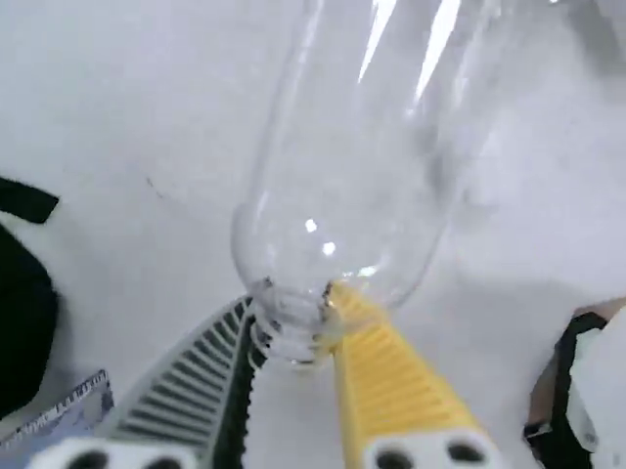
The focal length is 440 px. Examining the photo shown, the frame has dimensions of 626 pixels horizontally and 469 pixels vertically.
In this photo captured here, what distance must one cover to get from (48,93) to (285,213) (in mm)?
153

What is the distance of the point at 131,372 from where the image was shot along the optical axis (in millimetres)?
288

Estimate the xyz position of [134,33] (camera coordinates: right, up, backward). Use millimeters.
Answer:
(-90, 102, -225)

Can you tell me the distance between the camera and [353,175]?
0.214 metres

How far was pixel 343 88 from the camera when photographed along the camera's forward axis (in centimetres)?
20.4

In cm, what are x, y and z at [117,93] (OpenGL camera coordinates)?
(-10.3, 7.5, -23.6)

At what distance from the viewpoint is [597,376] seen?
17.5cm

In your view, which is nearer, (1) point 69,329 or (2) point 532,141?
(2) point 532,141

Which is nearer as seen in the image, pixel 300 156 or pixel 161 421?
pixel 161 421

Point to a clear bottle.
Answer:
(362, 166)

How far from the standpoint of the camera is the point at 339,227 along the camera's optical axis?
0.694 feet

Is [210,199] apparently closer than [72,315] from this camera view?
Yes

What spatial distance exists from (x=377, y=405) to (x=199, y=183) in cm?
17.7

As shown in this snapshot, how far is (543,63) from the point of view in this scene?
0.588ft

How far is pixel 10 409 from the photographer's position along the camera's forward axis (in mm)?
259

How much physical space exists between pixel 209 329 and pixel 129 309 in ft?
0.618

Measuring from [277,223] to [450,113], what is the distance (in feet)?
0.314

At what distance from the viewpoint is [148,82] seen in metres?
0.230
